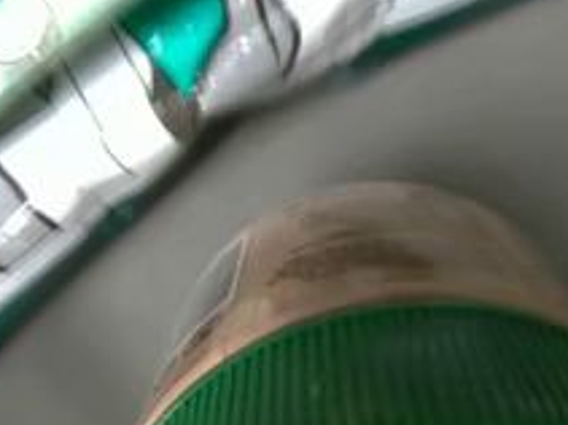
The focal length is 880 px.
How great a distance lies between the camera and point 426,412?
64mm

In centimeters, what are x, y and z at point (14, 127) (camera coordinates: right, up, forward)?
(-3.8, 1.2, 13.7)

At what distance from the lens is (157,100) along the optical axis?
133mm

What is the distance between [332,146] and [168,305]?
0.042 m

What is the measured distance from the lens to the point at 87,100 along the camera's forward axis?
0.443ft

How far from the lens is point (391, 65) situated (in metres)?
0.147

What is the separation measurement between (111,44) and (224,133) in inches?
1.04

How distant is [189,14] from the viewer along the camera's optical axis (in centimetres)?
13.0

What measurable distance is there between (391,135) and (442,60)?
0.60 inches

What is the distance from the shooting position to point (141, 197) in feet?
0.515

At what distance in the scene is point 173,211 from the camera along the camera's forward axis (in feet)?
0.519

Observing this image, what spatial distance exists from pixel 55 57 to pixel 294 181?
0.152 ft

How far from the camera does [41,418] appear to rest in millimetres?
173

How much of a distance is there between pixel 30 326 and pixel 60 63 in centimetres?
5.5

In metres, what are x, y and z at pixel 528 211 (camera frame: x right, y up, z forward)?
(0.043, 0.000, 0.151)

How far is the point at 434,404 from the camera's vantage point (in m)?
0.065

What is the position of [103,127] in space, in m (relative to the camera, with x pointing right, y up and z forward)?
(-0.025, 0.012, 0.135)
